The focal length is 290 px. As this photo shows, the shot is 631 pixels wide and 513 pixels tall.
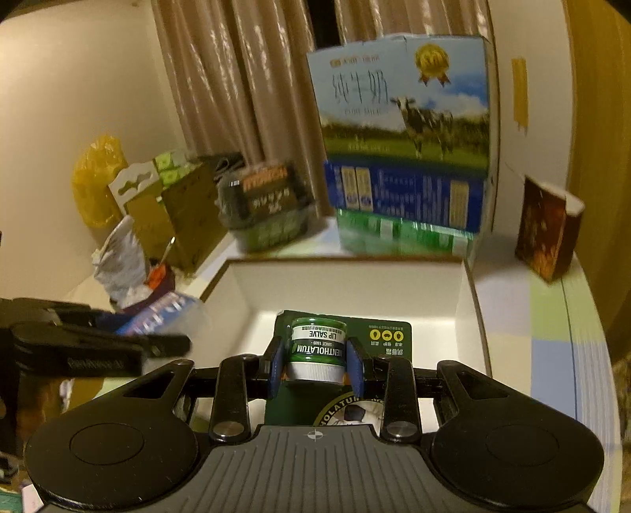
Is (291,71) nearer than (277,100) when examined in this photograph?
Yes

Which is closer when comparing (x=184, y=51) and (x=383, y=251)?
(x=383, y=251)

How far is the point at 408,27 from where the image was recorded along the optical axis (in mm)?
1060

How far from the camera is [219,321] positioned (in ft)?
1.34

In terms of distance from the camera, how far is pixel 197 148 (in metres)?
1.73

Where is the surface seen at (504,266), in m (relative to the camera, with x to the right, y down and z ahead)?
(0.357, -0.012, 0.471)

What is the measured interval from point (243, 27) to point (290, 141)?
0.72 metres

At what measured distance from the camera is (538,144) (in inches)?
22.52

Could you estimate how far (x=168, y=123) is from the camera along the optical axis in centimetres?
164.5

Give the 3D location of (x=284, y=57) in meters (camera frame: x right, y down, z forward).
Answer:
(-0.151, -1.089, 1.195)

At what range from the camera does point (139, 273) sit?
1072mm

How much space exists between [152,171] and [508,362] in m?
1.67

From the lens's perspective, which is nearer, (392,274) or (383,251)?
(392,274)

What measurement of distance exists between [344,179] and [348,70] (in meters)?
0.19

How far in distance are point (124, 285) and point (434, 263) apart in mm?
1157

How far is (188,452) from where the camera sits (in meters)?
0.05

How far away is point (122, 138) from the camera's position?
1.38 m
